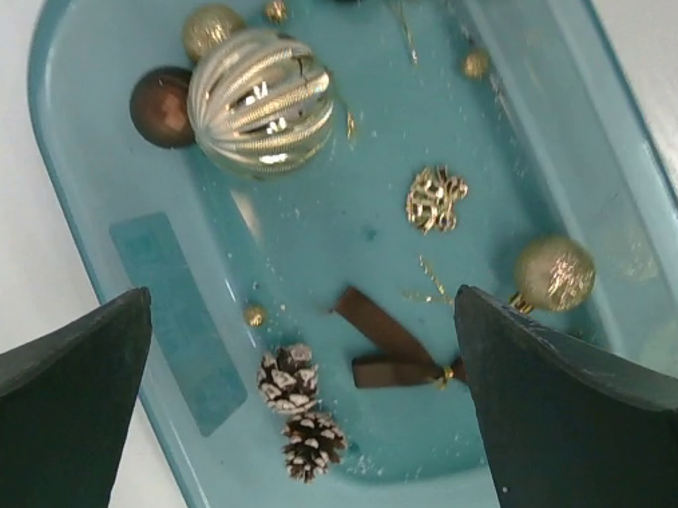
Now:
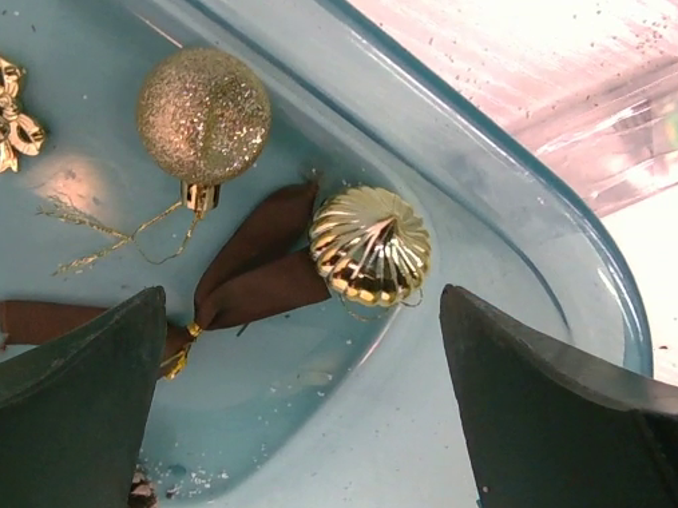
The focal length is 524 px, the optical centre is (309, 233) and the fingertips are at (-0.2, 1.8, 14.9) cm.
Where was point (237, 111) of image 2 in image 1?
[578, 284]
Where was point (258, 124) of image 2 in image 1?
[581, 296]
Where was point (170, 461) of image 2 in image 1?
[355, 438]
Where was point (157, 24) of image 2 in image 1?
[554, 221]
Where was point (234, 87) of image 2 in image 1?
[585, 272]
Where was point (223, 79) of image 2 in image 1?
[584, 266]
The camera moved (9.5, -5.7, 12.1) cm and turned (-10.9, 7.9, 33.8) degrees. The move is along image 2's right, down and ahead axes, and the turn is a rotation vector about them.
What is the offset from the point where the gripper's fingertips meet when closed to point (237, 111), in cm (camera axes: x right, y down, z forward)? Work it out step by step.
Match in image 1: (578, 284)
Lens distortion: small
With the camera's turn undone = (578, 284) rotated by (10.9, -7.9, -33.8) degrees = (457, 56)
Shift in x = 457 - 237 = 220 px
Pixels from centre = 457 - 309 = 148 px
Depth = (focal length * move right - pixels from centre * move ahead) / shift = (524 * 9.5 - 148 * 12.1) / 220 = (4978 - 1790.8) / 220 = 3187.2 / 220 = 14.5 cm
Right of the camera = (x - centre x) * depth / focal length = (237 - 309) * 14.5 / 524 = -2.0 cm
Down from the camera = (y - centre y) * depth / focal length = (111 - 233) * 14.5 / 524 = -3.4 cm
From the fingertips = (right, down, depth) - fingertips = (-2.0, -3.4, 14.5) - (-0.2, 1.8, 14.9) = (-1.8, -5.2, -0.4) cm
Between the fingers? no
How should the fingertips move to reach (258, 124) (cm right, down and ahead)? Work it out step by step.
Match in image 1: (581, 296)
Lens distortion: small
With the camera's turn undone = (581, 296) rotated by (10.9, -7.9, -33.8) degrees = (465, 65)
Shift in x = 465 - 258 = 207 px
Pixels from centre = 465 - 309 = 156 px
Depth = (focal length * move right - pixels from centre * move ahead) / shift = (524 * 9.5 - 156 * 12.1) / 207 = (4978 - 1887.6) / 207 = 3090.4 / 207 = 14.9 cm
Right of the camera = (x - centre x) * depth / focal length = (258 - 309) * 14.9 / 524 = -1.5 cm
Down from the camera = (y - centre y) * depth / focal length = (124 - 233) * 14.9 / 524 = -3.1 cm
From the fingertips = (right, down, depth) - fingertips = (-1.5, -3.1, 14.9) - (-0.2, 1.8, 14.9) = (-1.3, -4.9, 0.0) cm
Between the fingers? no
